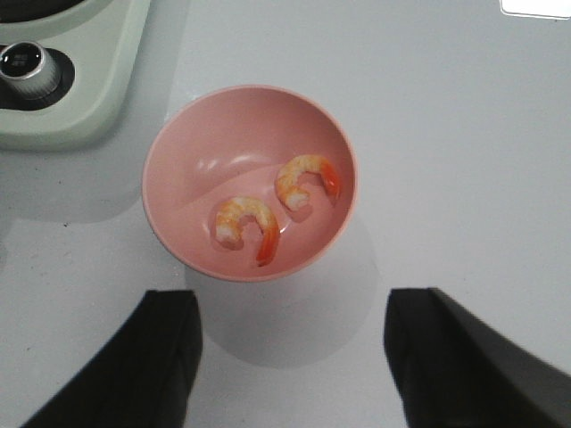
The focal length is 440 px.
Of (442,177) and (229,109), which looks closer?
(229,109)

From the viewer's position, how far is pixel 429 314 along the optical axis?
10.2cm

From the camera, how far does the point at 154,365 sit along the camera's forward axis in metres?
0.086

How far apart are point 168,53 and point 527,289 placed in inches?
13.36

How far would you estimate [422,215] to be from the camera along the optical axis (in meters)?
0.327

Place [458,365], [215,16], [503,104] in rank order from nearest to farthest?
[458,365] → [503,104] → [215,16]

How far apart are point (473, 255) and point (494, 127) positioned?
0.111 metres

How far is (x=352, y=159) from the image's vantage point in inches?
11.02

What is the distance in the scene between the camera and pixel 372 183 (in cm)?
33.7

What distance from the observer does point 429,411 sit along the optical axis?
3.31 inches

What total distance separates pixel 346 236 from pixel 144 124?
186 mm

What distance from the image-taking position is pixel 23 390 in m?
0.285

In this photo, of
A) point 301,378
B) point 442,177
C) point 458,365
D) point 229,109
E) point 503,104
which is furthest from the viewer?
point 503,104

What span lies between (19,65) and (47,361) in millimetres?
193

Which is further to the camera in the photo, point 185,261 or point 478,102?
point 478,102

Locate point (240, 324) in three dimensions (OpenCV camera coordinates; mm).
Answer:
(-29, 82, 300)

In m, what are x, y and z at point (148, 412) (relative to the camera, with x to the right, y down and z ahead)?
(-0.023, 0.036, 0.076)

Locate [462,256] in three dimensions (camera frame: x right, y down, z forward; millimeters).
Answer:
(128, 38, 315)

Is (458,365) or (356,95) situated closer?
(458,365)

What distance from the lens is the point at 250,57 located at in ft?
1.259

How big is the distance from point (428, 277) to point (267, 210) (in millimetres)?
123

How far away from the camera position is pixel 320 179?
0.319 m

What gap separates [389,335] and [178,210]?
0.213 m
